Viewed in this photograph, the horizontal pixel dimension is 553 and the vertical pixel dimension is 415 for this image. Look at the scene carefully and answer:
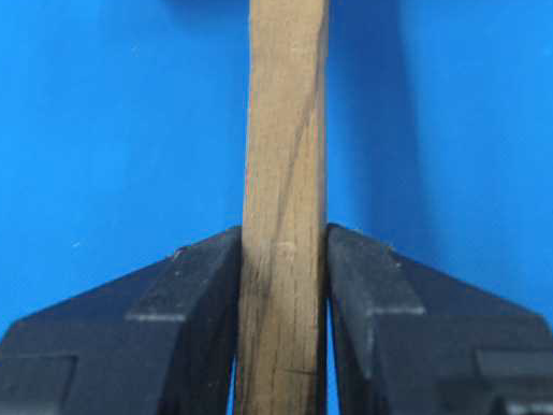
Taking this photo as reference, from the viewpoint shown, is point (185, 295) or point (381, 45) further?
point (381, 45)

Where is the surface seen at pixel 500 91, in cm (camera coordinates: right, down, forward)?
(6.6, -3.4, 20.4)

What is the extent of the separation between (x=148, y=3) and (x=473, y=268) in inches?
5.54

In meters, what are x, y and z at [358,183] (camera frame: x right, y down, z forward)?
(0.024, -0.007, 0.204)

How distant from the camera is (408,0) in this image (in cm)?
22.2

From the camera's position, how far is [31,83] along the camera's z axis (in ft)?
0.79

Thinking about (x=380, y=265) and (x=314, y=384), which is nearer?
(x=380, y=265)

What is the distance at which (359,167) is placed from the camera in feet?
0.67

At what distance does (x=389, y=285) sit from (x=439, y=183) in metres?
0.10

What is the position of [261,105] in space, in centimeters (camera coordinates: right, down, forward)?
(-0.3, -2.2, 15.3)

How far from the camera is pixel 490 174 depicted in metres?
0.20

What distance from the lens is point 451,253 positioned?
0.19 metres

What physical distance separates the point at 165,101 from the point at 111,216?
4.1 cm

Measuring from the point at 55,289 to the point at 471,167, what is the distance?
12.8 centimetres

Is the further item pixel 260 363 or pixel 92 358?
pixel 260 363

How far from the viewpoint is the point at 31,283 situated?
0.21m

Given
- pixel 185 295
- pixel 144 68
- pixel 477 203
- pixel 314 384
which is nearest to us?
pixel 185 295

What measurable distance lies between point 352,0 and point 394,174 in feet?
0.21

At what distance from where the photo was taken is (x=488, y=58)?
209 mm

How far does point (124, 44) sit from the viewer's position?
23.8 centimetres

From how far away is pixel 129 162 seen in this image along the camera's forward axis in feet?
0.73

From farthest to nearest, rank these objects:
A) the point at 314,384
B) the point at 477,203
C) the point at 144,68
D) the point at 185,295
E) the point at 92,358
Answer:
the point at 144,68 > the point at 477,203 > the point at 314,384 > the point at 185,295 > the point at 92,358
